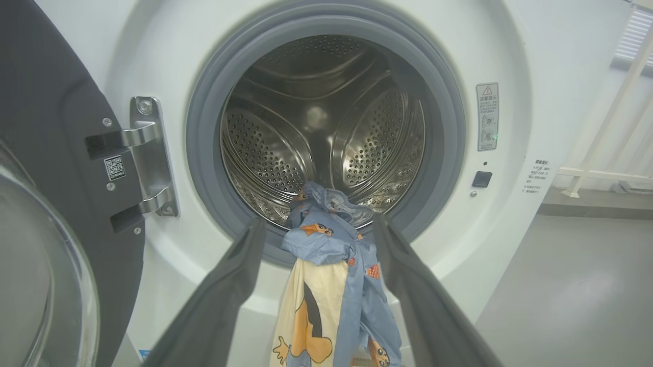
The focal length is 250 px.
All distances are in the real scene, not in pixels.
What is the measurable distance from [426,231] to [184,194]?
0.326 meters

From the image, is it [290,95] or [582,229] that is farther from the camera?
[582,229]

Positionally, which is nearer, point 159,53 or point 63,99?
point 63,99

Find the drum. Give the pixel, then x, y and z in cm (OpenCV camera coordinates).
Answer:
(326, 127), at (0.0, -17.2, 61.7)

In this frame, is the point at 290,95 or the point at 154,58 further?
the point at 290,95

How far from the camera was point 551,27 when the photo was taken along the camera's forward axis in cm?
23.9

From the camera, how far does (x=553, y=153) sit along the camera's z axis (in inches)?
11.96

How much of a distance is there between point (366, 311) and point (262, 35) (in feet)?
1.194

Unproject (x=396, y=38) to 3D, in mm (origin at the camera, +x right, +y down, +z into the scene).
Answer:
(70, -158, 245)

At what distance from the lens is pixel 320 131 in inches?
24.45

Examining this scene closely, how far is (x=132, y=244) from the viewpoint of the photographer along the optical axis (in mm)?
246

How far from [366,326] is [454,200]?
0.221 metres

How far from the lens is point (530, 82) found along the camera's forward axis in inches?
10.36

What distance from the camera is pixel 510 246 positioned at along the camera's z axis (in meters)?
0.368

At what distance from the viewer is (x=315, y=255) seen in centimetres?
32.7

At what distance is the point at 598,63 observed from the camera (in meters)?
0.258

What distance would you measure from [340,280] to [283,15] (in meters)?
0.314

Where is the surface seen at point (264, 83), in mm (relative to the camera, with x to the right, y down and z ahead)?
(-141, -256, 562)
